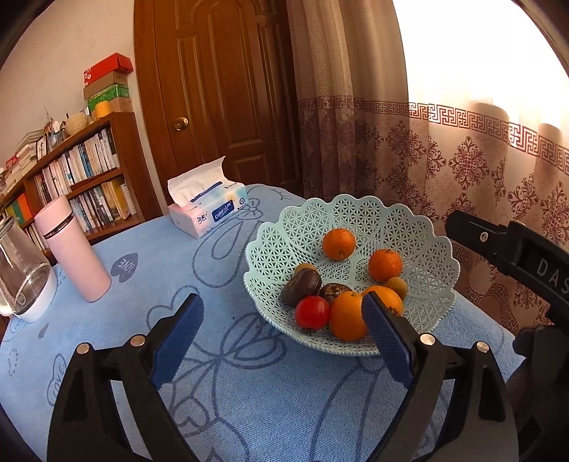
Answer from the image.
If you listed the objects in the order a Hebrew reader scans a line, which comes first, the tissue pack or the red tomato at (312, 313)?
=> the red tomato
If the red tomato at (312, 313) slides left in the image, does the sideways gap between it and the tissue pack get smaller?
=> yes
If an opening were sized for the red tomato at (312, 313) but the tissue pack needed to pass through, would it be too wide or too narrow?
=> too narrow
Which way should the gripper drift, left or right, to steer clear of the pale green lattice basket at (420, 227)?
=> left
